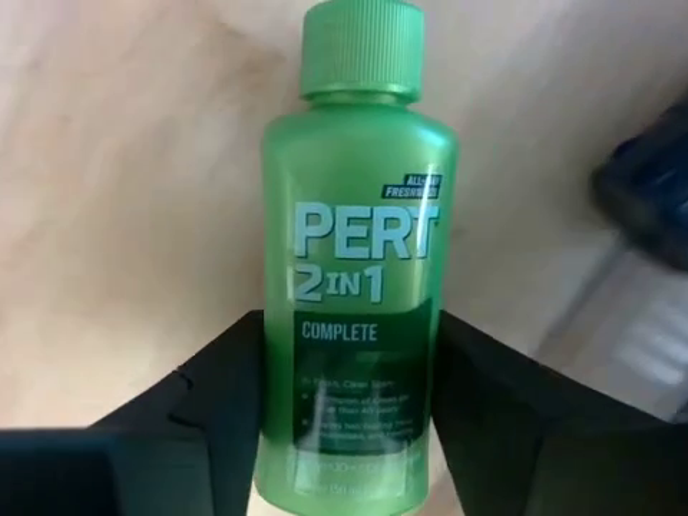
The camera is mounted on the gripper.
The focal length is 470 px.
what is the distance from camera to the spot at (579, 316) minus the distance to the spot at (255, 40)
With the spot at (255, 40) set to zero depth, the spot at (579, 316) sits at 0.9 inches.
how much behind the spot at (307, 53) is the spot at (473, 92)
Along the optical axis, the spot at (473, 92) lies beyond the spot at (307, 53) by 0.8 inches.
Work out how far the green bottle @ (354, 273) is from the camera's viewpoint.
Along the camera's viewing axis, the green bottle @ (354, 273) is 3.3 inches out.
